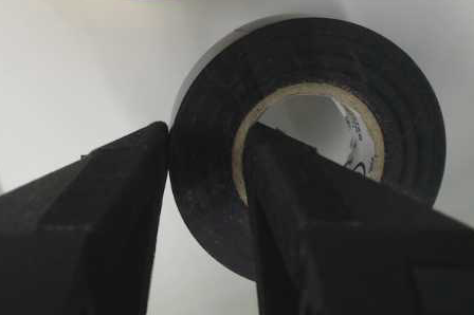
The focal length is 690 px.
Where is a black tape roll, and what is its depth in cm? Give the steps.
Pixel: (375, 86)
Endpoints: (171, 186), (425, 77)
Size in the image = sqrt((425 - 171)^2 + (186 - 77)^2) = 276 px
True size: about 6.1 cm
Depth = focal length * true size / size in the image = 690 * 6.1 / 276 = 15.2 cm
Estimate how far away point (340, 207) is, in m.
0.098
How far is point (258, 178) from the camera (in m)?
0.134
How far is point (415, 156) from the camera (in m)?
0.155
